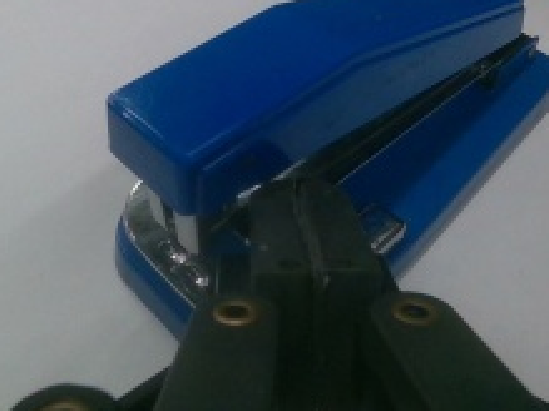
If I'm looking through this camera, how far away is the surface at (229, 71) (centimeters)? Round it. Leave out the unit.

9

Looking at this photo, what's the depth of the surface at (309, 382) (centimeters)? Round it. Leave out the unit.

8

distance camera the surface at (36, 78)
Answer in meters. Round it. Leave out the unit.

0.18

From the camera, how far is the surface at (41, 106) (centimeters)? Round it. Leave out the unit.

17

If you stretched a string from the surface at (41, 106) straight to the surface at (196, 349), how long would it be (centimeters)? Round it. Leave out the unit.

13

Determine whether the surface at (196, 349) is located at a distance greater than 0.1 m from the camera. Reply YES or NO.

NO

